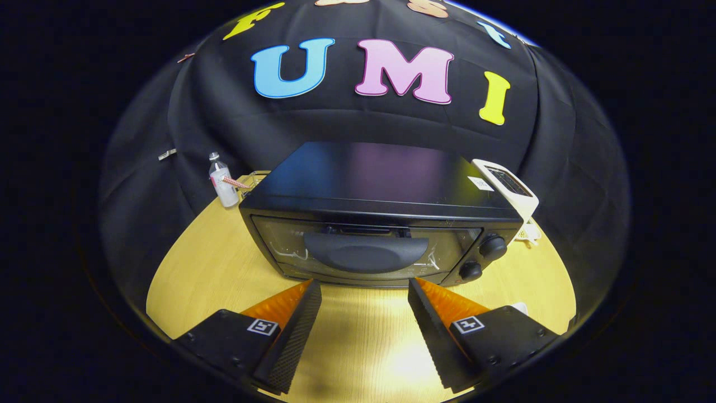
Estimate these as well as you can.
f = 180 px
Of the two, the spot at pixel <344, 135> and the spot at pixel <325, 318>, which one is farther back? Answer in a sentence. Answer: It would be the spot at pixel <344, 135>.
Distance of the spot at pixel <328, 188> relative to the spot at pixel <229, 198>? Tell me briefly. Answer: About 40.9 centimeters apart.
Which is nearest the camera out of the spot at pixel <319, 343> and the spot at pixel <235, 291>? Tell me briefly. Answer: The spot at pixel <319, 343>, it seems.
